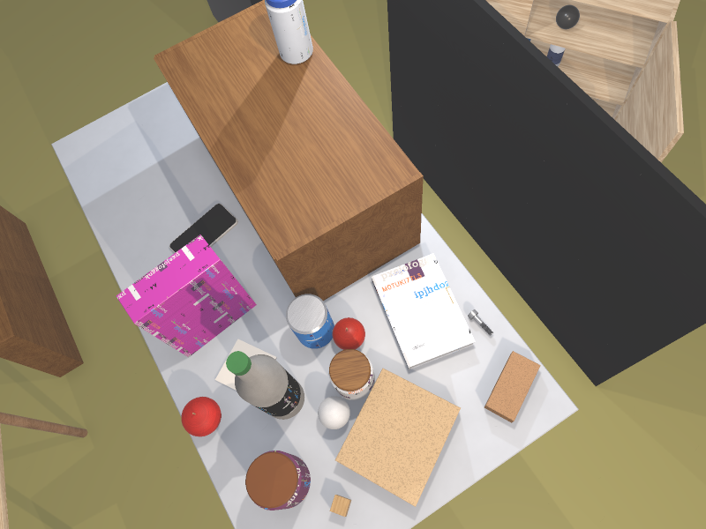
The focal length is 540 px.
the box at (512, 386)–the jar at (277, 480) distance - 0.43 m.
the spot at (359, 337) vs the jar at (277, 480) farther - The spot at (359, 337).
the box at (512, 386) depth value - 0.95 m.
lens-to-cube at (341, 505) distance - 0.90 m.
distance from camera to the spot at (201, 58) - 1.01 m.
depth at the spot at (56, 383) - 1.90 m.
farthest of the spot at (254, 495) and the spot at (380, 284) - The spot at (380, 284).
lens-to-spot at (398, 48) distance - 1.64 m.
